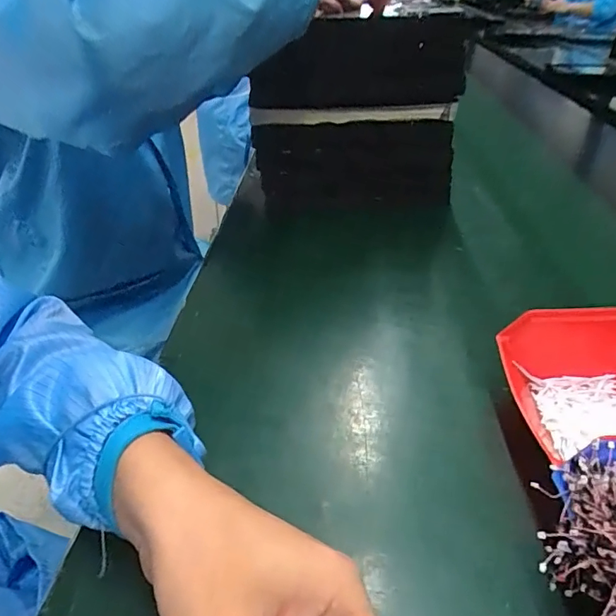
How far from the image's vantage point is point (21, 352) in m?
0.30

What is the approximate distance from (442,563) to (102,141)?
363 millimetres

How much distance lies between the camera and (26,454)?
11.25 inches

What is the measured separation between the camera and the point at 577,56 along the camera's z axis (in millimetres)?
1785

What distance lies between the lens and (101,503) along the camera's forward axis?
0.801 ft

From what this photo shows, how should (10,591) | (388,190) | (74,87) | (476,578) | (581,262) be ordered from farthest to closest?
(581,262)
(388,190)
(10,591)
(74,87)
(476,578)

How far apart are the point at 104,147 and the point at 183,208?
359 millimetres

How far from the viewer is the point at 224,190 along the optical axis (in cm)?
180.2

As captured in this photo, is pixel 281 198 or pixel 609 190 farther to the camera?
pixel 609 190

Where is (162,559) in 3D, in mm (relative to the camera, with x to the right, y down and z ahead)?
(-56, 97, 186)

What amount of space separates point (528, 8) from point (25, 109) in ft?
7.98

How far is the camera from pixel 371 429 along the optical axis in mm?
337

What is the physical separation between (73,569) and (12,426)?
0.283 feet

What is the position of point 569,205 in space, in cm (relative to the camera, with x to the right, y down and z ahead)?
(59.4, -23.2, 110.2)

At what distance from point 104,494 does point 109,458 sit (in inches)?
0.71

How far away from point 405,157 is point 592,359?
334mm

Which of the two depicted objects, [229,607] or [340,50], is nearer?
[229,607]

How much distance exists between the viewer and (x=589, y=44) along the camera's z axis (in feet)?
5.74

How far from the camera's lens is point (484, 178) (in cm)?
103.8

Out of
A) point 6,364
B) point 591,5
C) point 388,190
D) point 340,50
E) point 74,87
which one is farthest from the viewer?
point 591,5

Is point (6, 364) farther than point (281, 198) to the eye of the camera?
No

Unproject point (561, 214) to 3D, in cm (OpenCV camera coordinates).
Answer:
(58.7, -21.7, 112.4)

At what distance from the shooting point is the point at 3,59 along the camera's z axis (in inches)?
13.14
